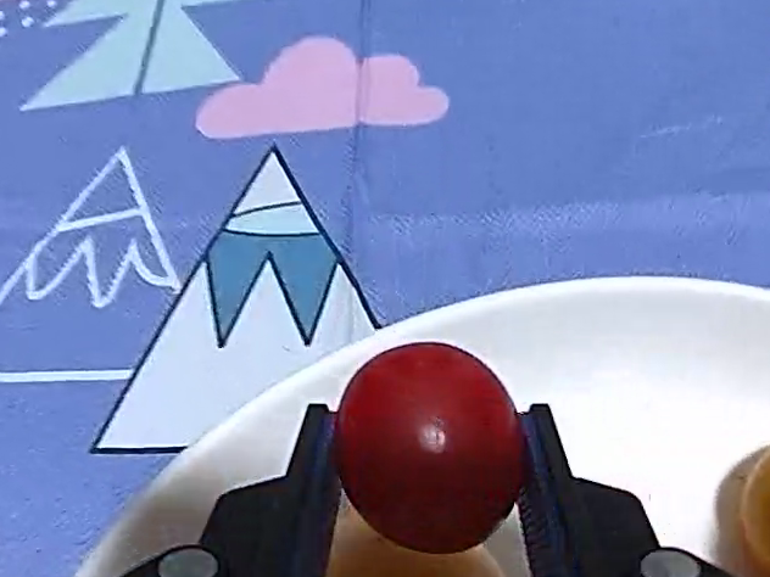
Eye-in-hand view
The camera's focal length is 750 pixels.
Prompt: The red fruit located at (x=429, y=446) stays put; if you carried the white plate located at (x=630, y=330) there, would you move it right or left across the image?
Response: left

Prompt: Judging by depth from the camera, is the red fruit located at (x=429, y=446) closer or farther than the white plate located at (x=630, y=330)?
Response: closer

Prompt: In this gripper camera view, is the red fruit located at (x=429, y=446) narrow enough to fit between fingers that open to 1.2 cm? True or false?
Response: False.

